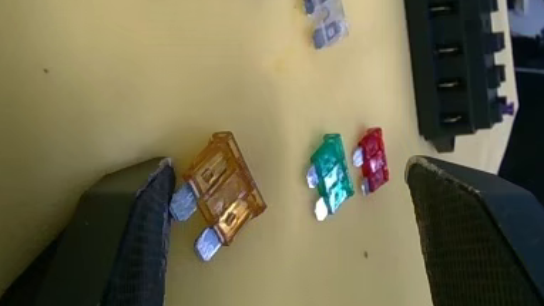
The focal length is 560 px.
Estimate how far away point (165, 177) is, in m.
0.09
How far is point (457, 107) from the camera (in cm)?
23.4
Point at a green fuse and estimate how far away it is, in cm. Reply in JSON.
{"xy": [326, 175], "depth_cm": 14.5}
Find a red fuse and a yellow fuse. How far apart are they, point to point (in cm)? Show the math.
Red fuse: pixel (370, 158), depth ≈ 17.5 cm
Yellow fuse: pixel (218, 187), depth ≈ 10.4 cm
Offset in the image plane ≈ 4.5 cm
Depth offset = 17.5 - 10.4 = 7.1 cm
Total distance = sqrt(offset in the image plane^2 + depth offset^2) = sqrt(4.5^2 + 7.1^2) = 8.4 cm
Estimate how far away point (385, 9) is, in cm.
21.0
